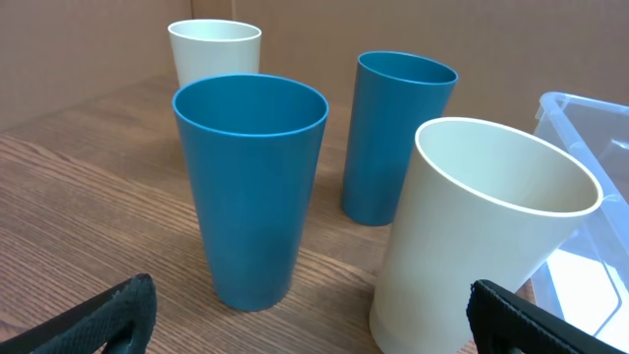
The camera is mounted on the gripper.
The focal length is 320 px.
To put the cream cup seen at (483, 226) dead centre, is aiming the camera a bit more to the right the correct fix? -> yes
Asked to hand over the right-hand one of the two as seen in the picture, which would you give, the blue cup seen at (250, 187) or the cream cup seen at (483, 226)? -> the cream cup
